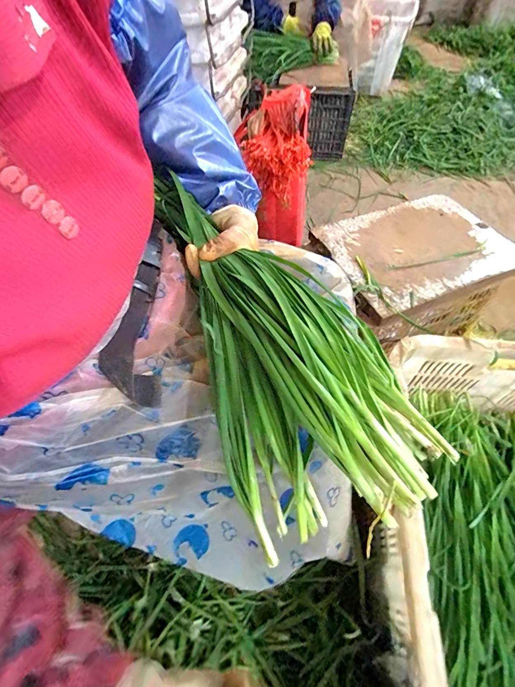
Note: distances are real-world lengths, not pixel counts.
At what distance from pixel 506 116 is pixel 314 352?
1.803 metres

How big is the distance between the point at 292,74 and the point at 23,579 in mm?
1629

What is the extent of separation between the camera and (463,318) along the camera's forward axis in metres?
0.826

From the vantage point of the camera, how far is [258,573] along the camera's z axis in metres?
0.408

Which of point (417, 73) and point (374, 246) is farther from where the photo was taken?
point (417, 73)

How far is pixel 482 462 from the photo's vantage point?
517mm

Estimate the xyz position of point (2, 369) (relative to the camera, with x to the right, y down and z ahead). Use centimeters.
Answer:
(-14.8, 1.5, 18.2)

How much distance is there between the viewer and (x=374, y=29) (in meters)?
1.407

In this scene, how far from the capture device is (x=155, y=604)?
0.498 metres

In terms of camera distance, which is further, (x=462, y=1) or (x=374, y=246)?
(x=462, y=1)

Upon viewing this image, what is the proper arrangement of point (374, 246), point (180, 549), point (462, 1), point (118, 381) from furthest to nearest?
point (462, 1) > point (374, 246) > point (180, 549) > point (118, 381)

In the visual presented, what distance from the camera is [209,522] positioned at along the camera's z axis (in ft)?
1.410

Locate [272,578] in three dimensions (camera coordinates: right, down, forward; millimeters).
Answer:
(19, 303, 403)

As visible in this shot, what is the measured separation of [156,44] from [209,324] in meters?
0.247

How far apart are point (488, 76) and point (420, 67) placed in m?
0.439

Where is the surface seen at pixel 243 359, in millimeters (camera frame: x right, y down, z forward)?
(-13, 14, 290)

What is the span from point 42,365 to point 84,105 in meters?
0.162

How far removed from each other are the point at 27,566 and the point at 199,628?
1.185 feet

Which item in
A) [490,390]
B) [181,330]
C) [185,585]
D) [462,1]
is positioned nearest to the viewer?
[181,330]

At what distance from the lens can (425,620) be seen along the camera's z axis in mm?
319

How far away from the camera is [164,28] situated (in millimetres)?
267

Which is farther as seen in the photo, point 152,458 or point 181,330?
point 181,330

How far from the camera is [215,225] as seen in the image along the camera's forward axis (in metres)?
0.376
